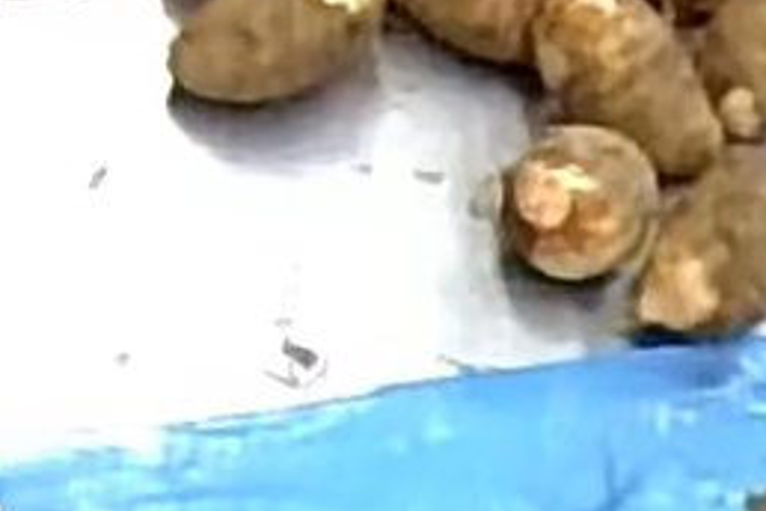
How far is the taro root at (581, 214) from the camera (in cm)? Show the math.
Edge pixels: (580, 124), (580, 283)
Actual size ≈ 4.0 cm
Size in the image = 283 − 124 = 159 px
Focal length ≈ 2120 px
Distance from the camera = focal length × actual size ÷ size in the image = 2120 × 4.0 ÷ 159 = 53.3 cm
